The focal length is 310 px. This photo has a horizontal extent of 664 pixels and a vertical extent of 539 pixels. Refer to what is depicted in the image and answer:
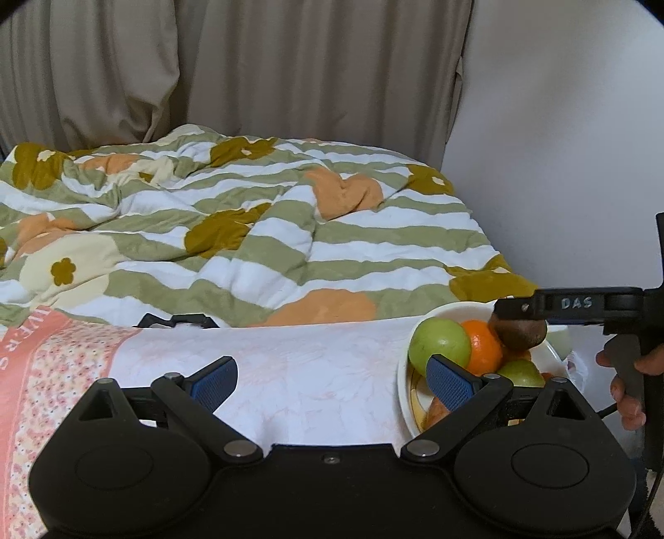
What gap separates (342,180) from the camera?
84.4 centimetres

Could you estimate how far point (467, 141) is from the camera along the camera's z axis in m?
1.02

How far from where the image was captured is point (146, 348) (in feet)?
0.83

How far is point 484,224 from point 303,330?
3.049ft

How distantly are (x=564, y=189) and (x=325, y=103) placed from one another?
37.27 inches

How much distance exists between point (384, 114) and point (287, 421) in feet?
4.36

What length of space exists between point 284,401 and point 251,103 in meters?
1.22

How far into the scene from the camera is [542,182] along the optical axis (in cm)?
70.6

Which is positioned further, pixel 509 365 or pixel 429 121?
pixel 429 121

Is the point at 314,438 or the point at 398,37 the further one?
the point at 398,37

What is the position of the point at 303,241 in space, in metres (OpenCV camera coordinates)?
(-0.062, -0.101, 0.650)

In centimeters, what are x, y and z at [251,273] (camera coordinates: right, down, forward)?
(-14.2, -2.8, 53.0)

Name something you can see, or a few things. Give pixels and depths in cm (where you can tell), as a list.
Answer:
- pink floral cloth (49,373)
- green apple (439,346)
- white bowl (404,373): 23.9 cm
- striped flowered quilt (257,232): 60.0 cm
- brown kiwi (518,336): 24.5 cm

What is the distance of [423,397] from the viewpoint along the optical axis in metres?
0.26

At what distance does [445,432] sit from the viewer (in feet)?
0.22

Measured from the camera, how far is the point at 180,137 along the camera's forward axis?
3.042ft

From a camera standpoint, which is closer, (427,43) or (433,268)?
(433,268)

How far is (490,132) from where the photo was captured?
880 millimetres
